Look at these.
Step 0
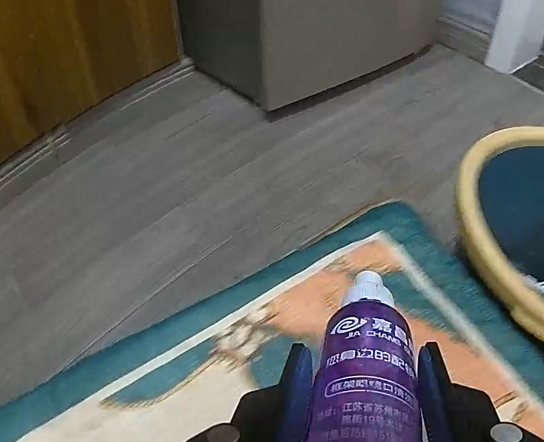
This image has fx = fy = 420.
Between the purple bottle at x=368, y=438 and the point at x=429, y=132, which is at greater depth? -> The point at x=429, y=132
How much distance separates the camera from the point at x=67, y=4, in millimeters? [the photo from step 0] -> Approx. 622 millimetres
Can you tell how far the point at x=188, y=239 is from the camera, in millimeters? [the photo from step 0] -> Approx. 650 millimetres
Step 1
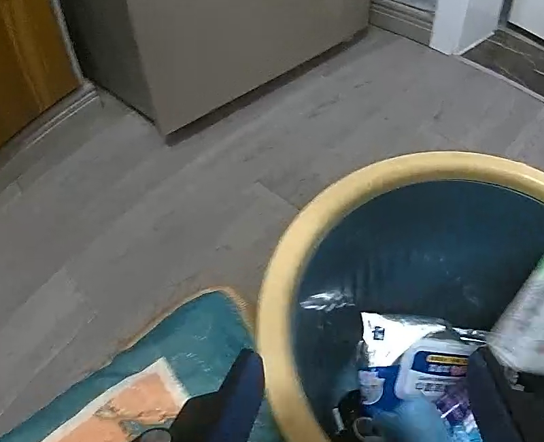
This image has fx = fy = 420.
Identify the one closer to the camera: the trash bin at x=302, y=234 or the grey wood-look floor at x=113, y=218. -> The trash bin
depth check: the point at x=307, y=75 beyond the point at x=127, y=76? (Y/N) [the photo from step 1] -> Y
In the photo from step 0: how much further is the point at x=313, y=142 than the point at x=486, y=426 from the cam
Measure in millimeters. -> Approx. 709 millimetres
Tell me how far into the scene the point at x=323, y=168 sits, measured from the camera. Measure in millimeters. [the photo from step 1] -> Approx. 662 millimetres
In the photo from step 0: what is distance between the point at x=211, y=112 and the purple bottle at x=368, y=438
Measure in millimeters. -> Approx. 850 millimetres
